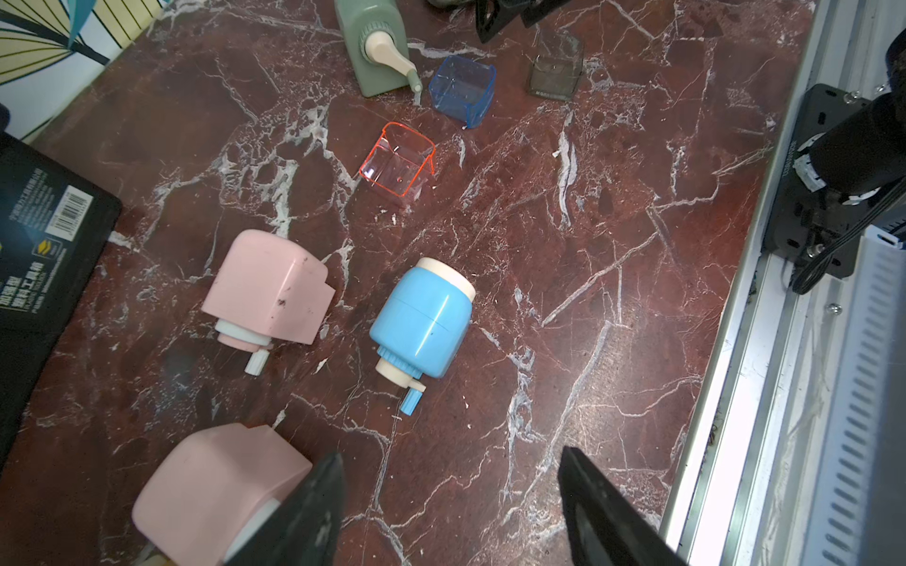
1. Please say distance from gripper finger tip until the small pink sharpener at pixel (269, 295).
About 0.179m straight-line.
